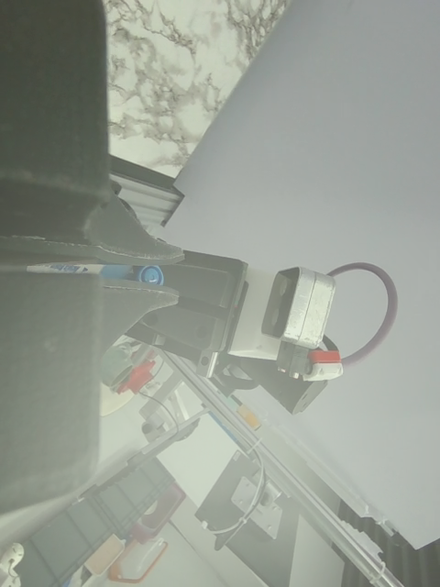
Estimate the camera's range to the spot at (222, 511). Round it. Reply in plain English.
Approximately 0.70 m.

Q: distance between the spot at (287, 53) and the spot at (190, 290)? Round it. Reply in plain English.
Somewhere around 0.71 m.

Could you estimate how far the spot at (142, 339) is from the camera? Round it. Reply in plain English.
Around 0.26 m.

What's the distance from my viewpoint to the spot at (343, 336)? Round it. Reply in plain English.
0.75 m from the camera.

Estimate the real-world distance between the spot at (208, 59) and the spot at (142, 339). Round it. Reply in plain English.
About 0.56 m apart.

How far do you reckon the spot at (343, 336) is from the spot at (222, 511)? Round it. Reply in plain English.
Straight line: 0.43 m.

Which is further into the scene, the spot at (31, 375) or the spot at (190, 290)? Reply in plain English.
I think the spot at (190, 290).

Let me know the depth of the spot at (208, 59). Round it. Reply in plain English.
Somewhere near 0.60 m.

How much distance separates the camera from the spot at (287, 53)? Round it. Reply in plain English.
Somewhere near 0.71 m.

